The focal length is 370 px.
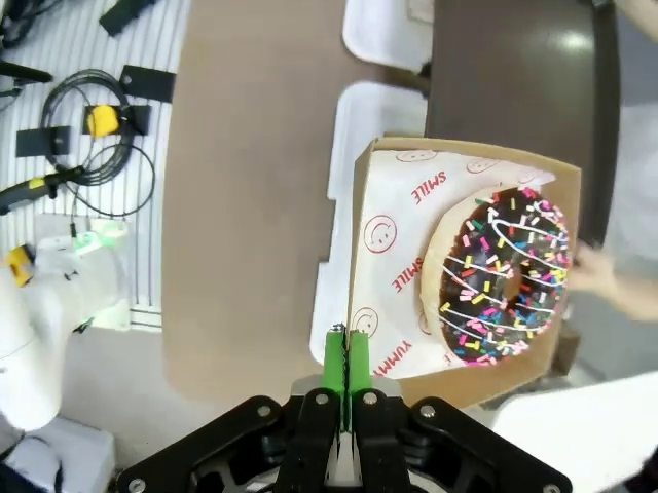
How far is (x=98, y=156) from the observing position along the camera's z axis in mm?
620

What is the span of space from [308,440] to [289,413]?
1.7cm

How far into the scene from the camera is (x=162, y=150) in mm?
648

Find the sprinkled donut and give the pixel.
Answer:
(504, 273)

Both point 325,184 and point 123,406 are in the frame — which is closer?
point 325,184

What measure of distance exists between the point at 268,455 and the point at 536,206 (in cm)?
18.0

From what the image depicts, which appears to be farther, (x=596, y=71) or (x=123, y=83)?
(x=123, y=83)

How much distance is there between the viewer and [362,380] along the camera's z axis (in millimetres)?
116

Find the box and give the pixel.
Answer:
[464, 155]

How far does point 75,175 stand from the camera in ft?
1.977

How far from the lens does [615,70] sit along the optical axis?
0.392 meters

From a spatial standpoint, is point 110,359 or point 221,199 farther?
point 110,359

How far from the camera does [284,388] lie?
64.4cm

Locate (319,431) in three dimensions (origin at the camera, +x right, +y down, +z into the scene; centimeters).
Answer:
(-0.4, 4.6, 8.9)

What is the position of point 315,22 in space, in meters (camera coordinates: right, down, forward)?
(-0.030, -0.360, 0.500)

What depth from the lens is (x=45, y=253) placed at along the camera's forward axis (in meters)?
0.584

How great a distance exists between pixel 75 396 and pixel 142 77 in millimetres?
1688

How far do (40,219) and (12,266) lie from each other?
0.122 meters

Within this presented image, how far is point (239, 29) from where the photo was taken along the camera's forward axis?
0.486 m
